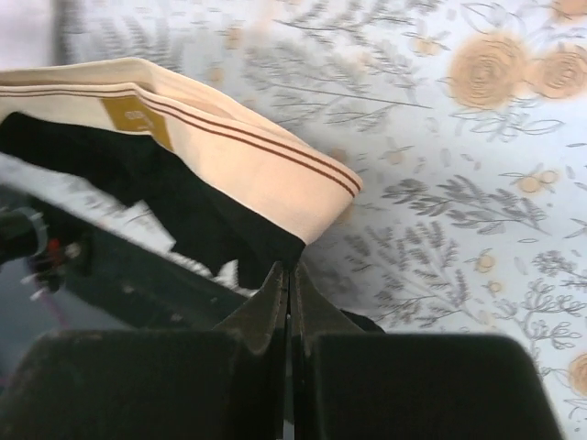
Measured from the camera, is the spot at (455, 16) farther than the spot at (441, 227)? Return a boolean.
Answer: false
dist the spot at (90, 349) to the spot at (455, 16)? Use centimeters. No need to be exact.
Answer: 27 centimeters
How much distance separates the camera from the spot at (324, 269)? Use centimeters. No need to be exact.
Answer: 31 centimeters
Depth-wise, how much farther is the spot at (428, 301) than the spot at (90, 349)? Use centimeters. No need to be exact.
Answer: 25 centimeters
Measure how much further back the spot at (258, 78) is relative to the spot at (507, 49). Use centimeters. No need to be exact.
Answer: 8 centimeters
